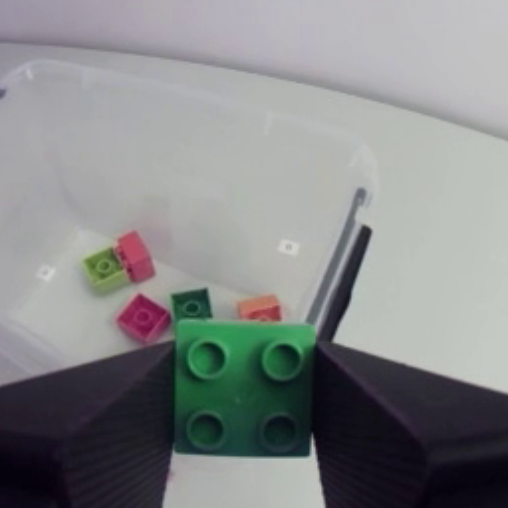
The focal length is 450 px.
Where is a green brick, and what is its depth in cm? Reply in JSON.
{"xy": [243, 362], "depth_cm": 9.5}
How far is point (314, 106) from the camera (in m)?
0.556
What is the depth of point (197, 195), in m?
0.329
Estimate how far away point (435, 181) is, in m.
0.477
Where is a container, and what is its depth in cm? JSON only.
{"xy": [98, 153], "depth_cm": 34.4}
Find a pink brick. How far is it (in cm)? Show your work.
Position in the image: (133, 253)
Edges: (123, 237), (147, 278)
Size in pixels = √((147 − 123)² + (278 − 237)²) = 48 px
Actual size ≈ 4.1 cm
Depth = focal length × actual size ÷ size in pixels = 450 × 4.1 ÷ 48 = 38.4 cm
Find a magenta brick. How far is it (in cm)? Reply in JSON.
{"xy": [141, 316], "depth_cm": 35.5}
